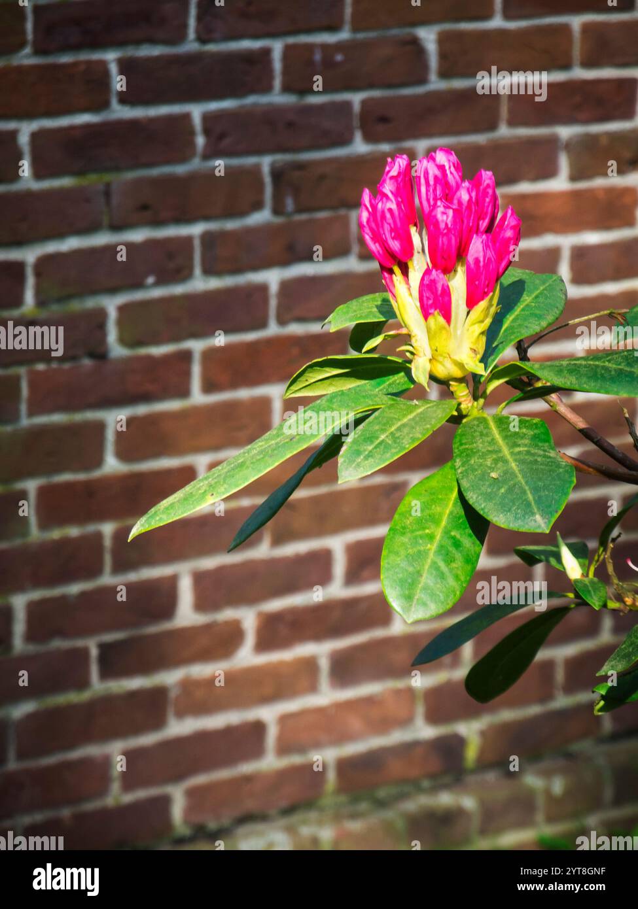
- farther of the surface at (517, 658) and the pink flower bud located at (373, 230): The surface at (517, 658).
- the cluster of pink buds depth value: 26 inches.
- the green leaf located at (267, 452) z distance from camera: 27 inches.
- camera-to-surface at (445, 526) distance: 26 inches.
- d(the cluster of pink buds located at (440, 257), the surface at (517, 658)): 11 inches.
